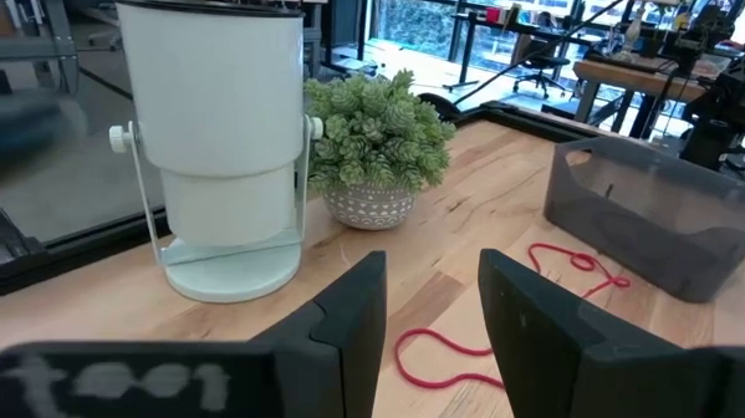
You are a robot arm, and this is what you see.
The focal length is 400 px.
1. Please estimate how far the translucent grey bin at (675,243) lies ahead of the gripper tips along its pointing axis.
21.9 centimeters
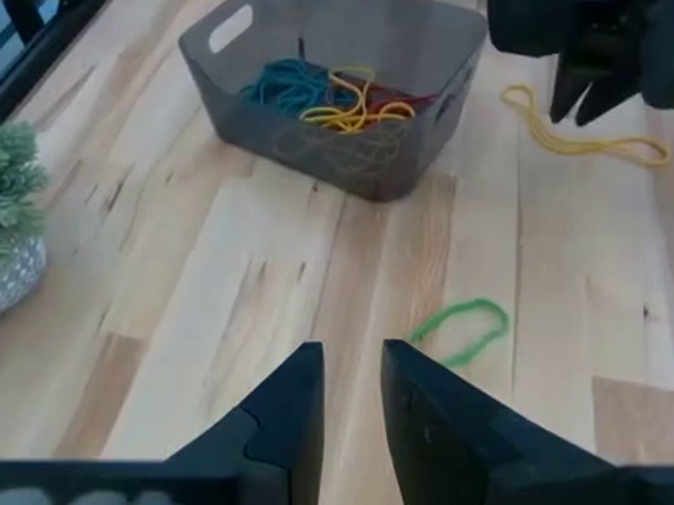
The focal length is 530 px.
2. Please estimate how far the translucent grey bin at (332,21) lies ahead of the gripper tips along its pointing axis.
39.8 centimeters
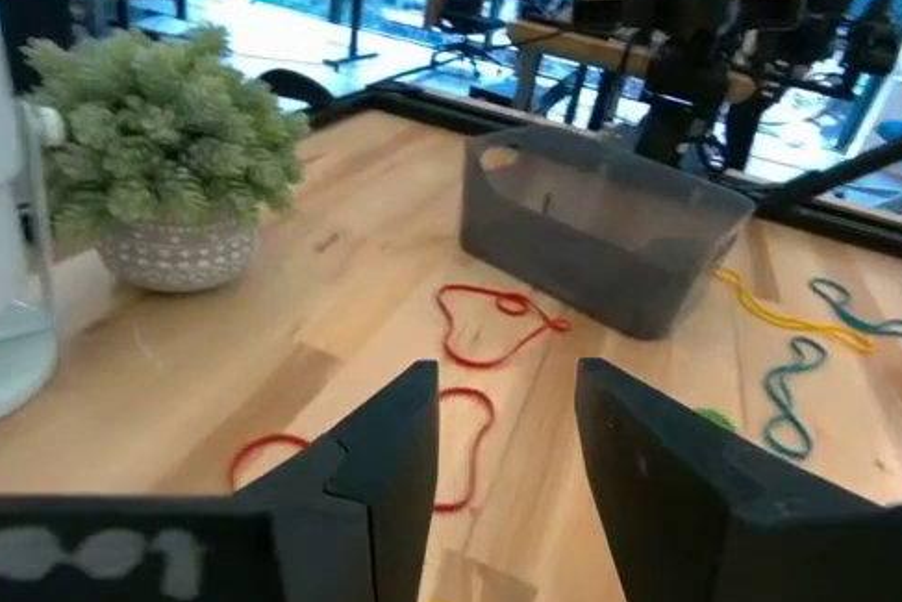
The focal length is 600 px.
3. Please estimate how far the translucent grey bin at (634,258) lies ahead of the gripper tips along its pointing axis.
27.4 centimeters
